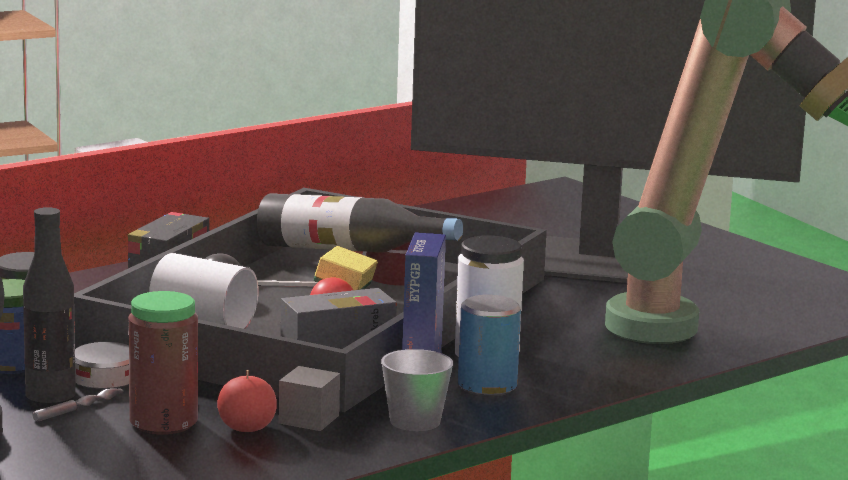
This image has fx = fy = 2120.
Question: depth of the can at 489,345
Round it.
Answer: About 9 ft.

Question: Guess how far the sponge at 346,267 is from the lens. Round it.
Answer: About 9 ft.

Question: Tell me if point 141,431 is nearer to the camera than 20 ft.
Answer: Yes.

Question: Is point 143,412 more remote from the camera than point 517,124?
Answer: No.

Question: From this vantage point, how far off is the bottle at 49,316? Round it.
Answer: About 8 ft.

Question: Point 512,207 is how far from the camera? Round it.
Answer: About 11 ft.

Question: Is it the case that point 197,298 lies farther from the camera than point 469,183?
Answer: No.

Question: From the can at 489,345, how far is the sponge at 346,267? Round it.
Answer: About 1 ft.

